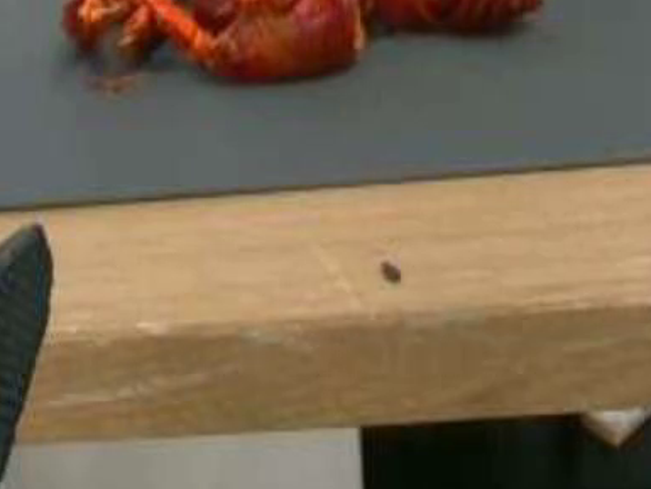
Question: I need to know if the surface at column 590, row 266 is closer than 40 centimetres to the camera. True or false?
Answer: True

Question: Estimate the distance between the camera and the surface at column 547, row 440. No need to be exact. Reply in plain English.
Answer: From where the picture was taken, the surface at column 547, row 440 is about 120 centimetres away.

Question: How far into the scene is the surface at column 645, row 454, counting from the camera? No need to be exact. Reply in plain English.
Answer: The camera is separated from the surface at column 645, row 454 by 117 centimetres.

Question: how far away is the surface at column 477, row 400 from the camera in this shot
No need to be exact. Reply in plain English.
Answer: The depth of the surface at column 477, row 400 is 18 centimetres.

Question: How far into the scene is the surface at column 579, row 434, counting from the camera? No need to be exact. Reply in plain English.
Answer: The surface at column 579, row 434 sits 121 centimetres from the camera.

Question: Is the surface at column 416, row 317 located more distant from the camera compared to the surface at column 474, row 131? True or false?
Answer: False

